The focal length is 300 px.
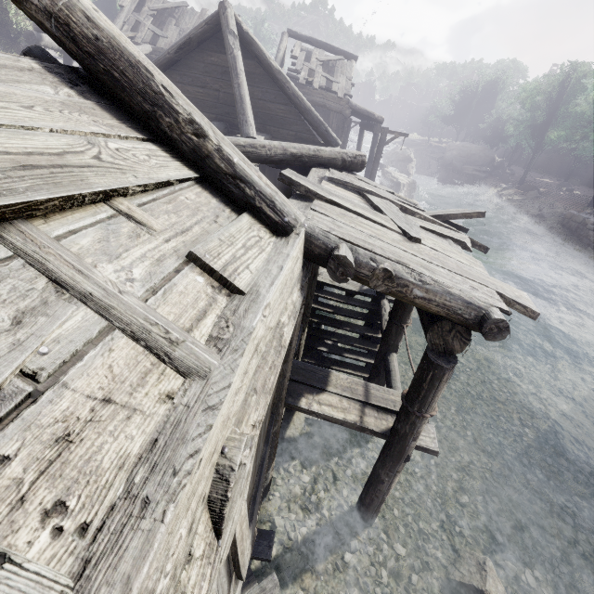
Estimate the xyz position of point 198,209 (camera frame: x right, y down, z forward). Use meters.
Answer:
(-0.77, -0.68, 2.31)

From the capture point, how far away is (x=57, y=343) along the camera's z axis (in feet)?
3.62

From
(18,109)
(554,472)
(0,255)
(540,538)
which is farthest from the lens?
(554,472)

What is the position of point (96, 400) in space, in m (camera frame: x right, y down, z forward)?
(-0.73, 0.38, 1.08)

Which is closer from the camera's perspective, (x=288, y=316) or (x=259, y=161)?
(x=288, y=316)

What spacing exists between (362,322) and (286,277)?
9621 millimetres

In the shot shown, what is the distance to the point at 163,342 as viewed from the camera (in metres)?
1.36

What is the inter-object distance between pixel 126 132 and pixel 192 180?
21.9 inches

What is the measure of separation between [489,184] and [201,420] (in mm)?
46766

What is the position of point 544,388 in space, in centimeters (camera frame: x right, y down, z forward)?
(865, 320, 1039)

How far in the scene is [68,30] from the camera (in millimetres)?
2221

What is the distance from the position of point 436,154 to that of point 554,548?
197 ft

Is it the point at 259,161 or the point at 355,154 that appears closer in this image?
the point at 259,161

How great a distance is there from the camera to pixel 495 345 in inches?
474

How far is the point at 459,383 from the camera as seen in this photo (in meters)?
9.91

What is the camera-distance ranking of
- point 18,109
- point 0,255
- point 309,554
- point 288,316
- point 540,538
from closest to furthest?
point 0,255 < point 18,109 < point 288,316 < point 309,554 < point 540,538

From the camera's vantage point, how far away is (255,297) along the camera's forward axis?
1.96m

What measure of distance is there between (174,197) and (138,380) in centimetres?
148

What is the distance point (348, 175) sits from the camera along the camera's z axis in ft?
20.9

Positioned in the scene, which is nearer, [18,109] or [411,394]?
[18,109]

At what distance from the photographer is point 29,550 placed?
783mm

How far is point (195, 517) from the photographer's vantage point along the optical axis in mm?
1193

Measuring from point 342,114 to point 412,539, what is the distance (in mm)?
20037
